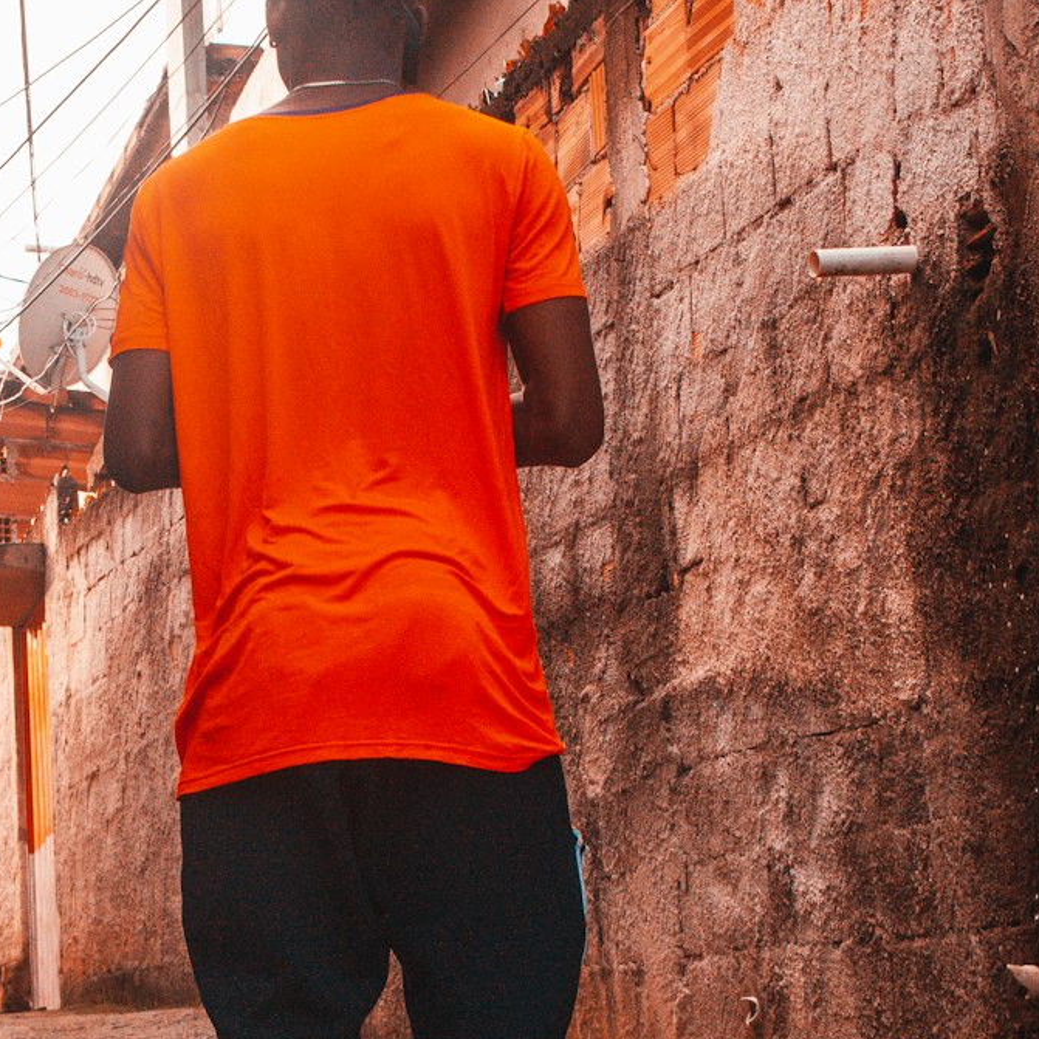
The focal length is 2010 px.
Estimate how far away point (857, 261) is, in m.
4.301
